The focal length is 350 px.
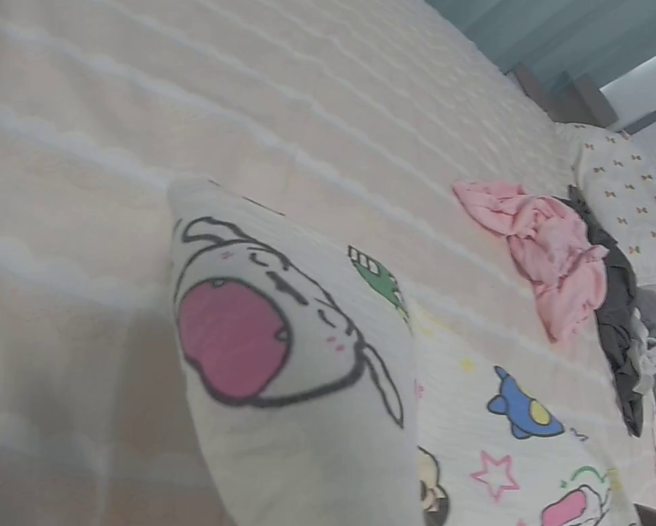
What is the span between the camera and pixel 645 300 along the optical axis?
62.1 centimetres

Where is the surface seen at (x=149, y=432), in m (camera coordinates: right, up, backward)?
(-0.085, -0.076, -0.142)

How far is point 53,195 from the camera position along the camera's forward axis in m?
0.166

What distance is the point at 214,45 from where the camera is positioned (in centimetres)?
28.9

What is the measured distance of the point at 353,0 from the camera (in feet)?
1.773

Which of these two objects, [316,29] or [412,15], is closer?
[316,29]

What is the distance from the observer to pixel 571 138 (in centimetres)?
103.0

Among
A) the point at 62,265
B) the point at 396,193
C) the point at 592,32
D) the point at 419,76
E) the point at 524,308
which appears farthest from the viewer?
the point at 592,32

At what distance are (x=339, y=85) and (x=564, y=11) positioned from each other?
1.421 metres

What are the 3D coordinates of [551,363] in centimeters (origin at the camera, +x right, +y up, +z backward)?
(29.4, -12.7, -39.1)

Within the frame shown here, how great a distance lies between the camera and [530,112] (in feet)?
3.222

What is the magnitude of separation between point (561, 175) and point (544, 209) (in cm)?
56.4

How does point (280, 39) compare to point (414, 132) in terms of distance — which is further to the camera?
point (414, 132)

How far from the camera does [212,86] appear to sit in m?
0.265

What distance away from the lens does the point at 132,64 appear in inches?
9.10

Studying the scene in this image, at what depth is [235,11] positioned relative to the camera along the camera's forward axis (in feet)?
1.091

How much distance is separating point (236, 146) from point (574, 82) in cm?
178.6

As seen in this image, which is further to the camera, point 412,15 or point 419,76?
point 412,15

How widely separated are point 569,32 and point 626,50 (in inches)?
12.67

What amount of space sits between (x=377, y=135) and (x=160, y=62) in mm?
223

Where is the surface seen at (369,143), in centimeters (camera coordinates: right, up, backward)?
(4.1, 12.4, -35.4)

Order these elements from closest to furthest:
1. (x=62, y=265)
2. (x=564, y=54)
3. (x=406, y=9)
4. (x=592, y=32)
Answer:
(x=62, y=265), (x=406, y=9), (x=592, y=32), (x=564, y=54)

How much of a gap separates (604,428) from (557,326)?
24.3 centimetres
